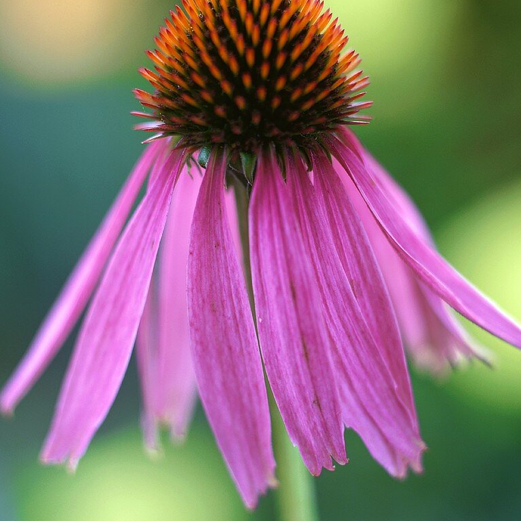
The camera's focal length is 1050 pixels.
**Question:** The drooping petal at x=226, y=341 to the seed cone at x=251, y=62, how far?
**Answer:** 3.9 cm

**Question:** Give me the longest visible dimension of the drooping petal at x=226, y=341.
**Answer:** 4.2 cm

